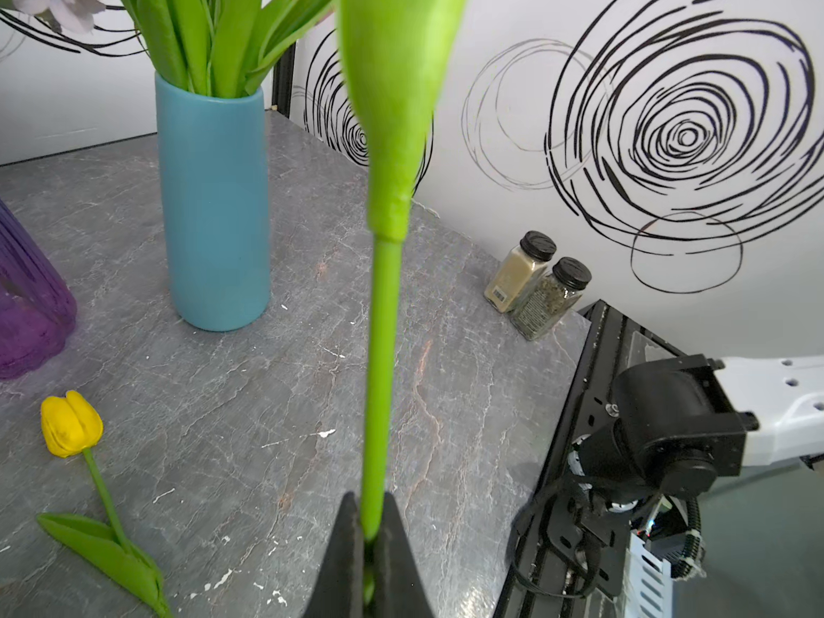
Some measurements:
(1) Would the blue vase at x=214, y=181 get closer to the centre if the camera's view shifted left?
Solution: Yes
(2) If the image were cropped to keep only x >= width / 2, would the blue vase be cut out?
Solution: Yes
